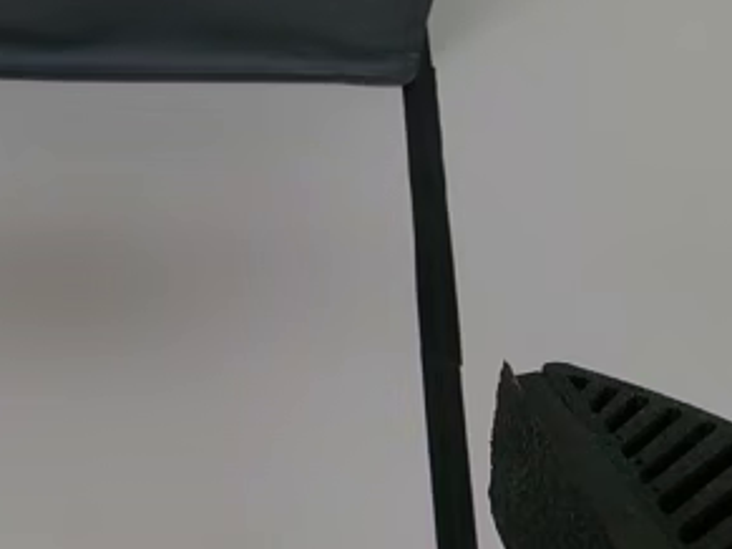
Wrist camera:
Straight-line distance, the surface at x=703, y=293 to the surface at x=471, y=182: 12.6 cm.
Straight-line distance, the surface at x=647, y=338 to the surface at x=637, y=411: 40.5 cm.
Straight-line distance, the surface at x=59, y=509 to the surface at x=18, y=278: 11.7 cm.
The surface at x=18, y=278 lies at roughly 46.1 cm from the camera.
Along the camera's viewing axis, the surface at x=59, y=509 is 41.3 cm out.
